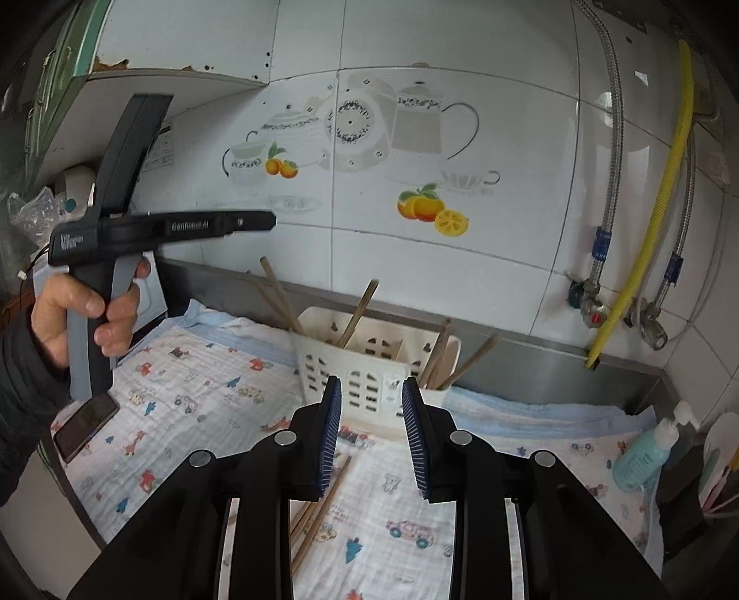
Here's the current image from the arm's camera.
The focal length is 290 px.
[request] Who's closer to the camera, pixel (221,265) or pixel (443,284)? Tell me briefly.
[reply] Looks like pixel (443,284).
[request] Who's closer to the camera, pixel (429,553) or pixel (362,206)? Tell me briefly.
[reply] Looks like pixel (429,553).
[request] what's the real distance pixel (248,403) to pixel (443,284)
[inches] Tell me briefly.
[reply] 13.5in
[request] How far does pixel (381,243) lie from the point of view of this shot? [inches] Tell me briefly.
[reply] Pixel (381,243) sits about 16.0in away.
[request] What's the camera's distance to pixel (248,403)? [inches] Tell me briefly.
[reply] Maybe 15.5in.
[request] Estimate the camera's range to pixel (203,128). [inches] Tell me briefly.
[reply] Pixel (203,128) sits about 15.5in away.
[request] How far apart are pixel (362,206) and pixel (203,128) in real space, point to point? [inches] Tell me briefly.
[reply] Straight line: 14.7in.
